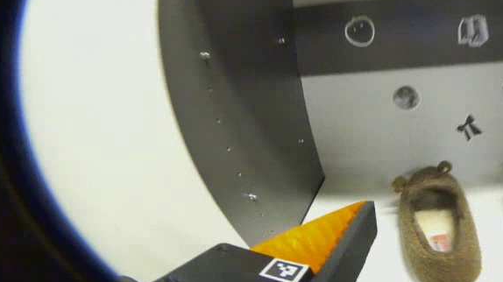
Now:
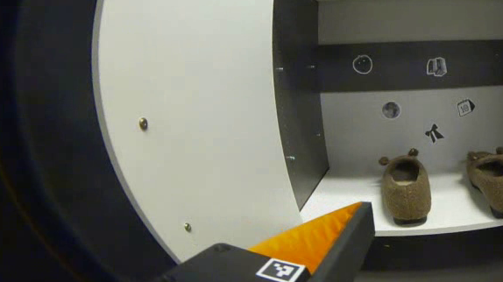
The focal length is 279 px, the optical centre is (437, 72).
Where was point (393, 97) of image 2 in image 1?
[409, 79]
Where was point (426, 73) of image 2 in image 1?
[457, 40]
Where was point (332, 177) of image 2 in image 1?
[329, 194]
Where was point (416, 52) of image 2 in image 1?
[441, 10]
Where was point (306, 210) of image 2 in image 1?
hidden
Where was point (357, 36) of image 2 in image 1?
out of view
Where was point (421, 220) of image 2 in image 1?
out of view
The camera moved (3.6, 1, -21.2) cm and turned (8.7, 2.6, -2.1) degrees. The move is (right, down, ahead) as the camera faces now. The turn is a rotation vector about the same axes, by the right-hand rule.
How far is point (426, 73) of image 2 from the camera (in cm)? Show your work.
Same point in image 1: (457, 40)
Lens distortion: small
Corrected for the turn = (457, 40) rotated by (-8.7, -2.6, 2.1) degrees = (445, 83)
Shift in x = 445 - 426 = 19 px
Pixels from centre = 445 - 437 = 8 px
Depth = (focal length * move right - pixels from centre * move ahead) / shift = (279 * 3.6 - 8 * (-21.2)) / 19 = (1004.4 - (-169.6)) / 19 = 1174 / 19 = 61.8 cm
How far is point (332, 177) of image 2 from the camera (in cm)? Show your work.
Same point in image 1: (329, 194)
Lens distortion: too large to triangulate
Estimated depth: about 54.4 cm
